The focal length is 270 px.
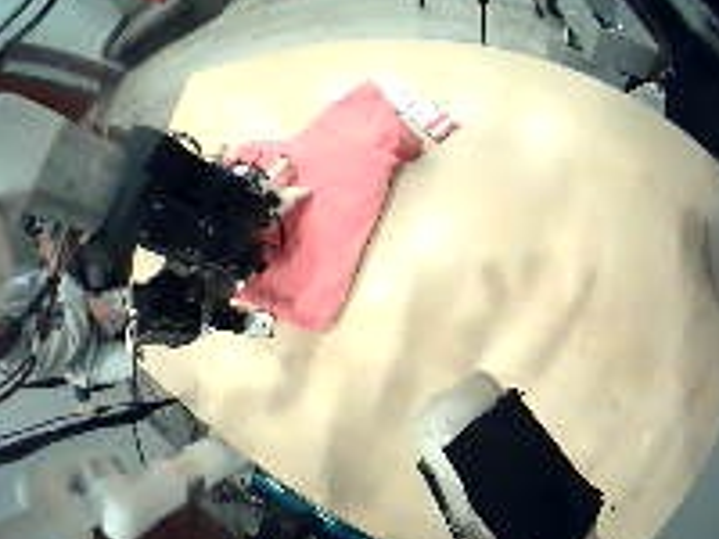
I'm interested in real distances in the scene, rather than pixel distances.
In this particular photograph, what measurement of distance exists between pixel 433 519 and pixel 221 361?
439 mm

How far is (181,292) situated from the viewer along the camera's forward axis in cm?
23.1

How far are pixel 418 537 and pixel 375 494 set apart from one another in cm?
10.2

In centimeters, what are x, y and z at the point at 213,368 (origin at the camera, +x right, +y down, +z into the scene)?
(-27.0, 17.7, 43.3)

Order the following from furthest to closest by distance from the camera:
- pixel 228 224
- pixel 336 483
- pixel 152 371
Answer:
1. pixel 152 371
2. pixel 336 483
3. pixel 228 224

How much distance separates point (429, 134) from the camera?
337 millimetres

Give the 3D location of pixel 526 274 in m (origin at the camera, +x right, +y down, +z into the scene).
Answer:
(0.190, 0.000, 0.287)

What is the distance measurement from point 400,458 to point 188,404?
0.449 m

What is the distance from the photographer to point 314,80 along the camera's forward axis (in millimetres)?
411

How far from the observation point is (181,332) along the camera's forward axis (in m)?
0.223

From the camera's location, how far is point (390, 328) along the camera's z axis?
334 millimetres

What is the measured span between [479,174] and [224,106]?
49.7 centimetres

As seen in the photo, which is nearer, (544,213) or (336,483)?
(544,213)

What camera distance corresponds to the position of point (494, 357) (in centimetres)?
28.8

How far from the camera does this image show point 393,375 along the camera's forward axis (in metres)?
0.326

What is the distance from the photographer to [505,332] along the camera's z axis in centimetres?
28.8

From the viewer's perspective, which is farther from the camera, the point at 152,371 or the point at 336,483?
the point at 152,371

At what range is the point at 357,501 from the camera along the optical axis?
0.316 metres

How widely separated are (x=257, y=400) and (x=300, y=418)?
8.8 cm

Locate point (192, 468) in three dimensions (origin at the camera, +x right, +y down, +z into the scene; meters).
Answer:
(-0.290, 0.339, 0.331)

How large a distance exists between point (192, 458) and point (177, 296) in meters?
0.357

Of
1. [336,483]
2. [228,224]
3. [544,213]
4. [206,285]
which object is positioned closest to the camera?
[228,224]
